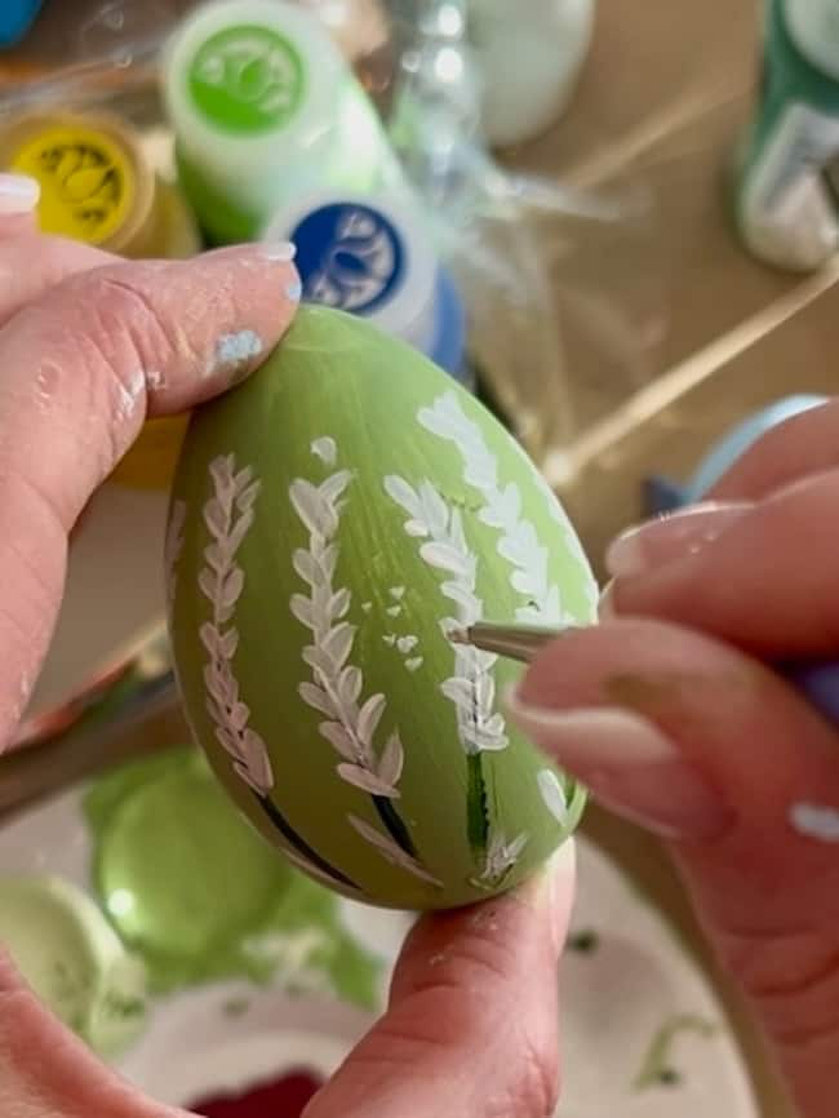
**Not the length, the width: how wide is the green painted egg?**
4 centimetres

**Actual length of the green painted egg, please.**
6 centimetres

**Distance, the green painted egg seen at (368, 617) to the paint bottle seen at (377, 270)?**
7 centimetres

